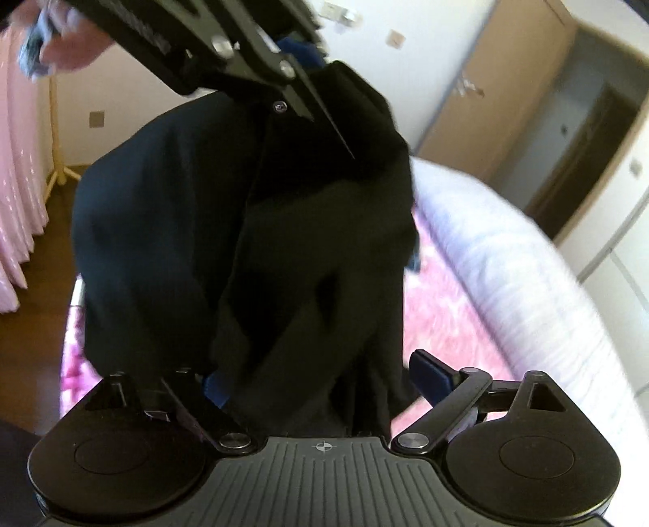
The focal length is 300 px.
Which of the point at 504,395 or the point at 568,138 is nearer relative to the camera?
the point at 504,395

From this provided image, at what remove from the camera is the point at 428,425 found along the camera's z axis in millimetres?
65

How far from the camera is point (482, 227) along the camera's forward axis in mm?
681

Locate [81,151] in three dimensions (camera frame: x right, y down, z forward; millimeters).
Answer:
(-1294, -696, 1088)

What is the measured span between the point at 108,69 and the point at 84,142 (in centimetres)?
41.4

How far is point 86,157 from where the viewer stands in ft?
3.709

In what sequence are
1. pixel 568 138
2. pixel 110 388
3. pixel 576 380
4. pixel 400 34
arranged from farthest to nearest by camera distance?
pixel 568 138 > pixel 400 34 > pixel 576 380 > pixel 110 388

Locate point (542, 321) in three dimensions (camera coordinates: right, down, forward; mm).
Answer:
(497, 88, 569)

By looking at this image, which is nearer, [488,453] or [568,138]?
[488,453]

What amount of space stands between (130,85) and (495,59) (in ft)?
6.682

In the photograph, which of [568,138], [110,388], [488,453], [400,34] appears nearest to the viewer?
[488,453]

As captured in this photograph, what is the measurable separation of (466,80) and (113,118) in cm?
195.6

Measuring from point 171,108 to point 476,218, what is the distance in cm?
141.9

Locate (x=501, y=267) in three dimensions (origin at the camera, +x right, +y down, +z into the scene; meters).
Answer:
(0.398, -0.036, 0.614)

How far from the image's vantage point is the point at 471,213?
0.706m

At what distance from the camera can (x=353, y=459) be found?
0.176 ft

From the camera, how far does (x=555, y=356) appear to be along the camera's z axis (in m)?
0.524

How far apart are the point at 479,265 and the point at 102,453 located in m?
0.716

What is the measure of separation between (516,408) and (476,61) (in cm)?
200.4

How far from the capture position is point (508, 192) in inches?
111.92

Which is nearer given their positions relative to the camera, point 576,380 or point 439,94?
point 576,380

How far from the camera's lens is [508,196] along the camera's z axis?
286.0 centimetres

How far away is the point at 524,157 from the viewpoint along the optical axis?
255.7 cm
